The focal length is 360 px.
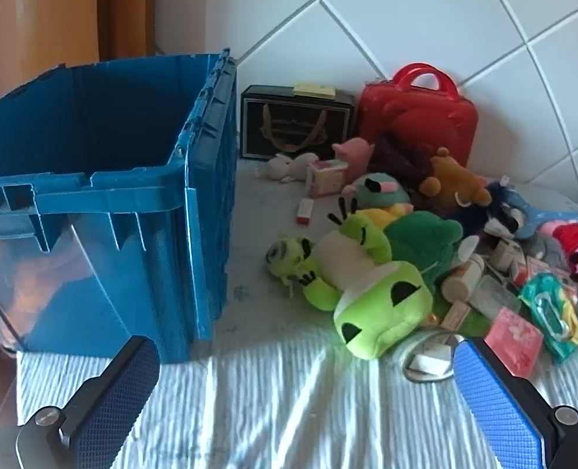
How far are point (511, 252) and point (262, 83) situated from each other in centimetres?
74.9

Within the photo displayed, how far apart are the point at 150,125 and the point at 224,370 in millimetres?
575

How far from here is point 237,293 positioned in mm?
554

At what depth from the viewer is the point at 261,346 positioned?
476 mm

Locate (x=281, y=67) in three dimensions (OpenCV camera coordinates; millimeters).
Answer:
(-24, -448, 892)

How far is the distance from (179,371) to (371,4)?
2.975 feet

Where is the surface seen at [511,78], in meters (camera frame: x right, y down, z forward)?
(0.633, -0.451, 0.820)

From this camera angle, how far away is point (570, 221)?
621 mm

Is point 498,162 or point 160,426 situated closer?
point 160,426

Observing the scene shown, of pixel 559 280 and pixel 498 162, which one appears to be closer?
pixel 559 280

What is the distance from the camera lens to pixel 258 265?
60.9cm

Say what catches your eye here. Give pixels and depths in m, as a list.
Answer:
- blue crate (81, 210): 0.247 m

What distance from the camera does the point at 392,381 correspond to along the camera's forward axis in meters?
0.436

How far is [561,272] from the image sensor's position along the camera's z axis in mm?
550

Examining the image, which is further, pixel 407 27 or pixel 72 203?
pixel 407 27

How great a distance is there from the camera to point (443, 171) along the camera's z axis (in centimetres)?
63.8

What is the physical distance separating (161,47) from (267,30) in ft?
0.997

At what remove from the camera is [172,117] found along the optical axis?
29.52 inches
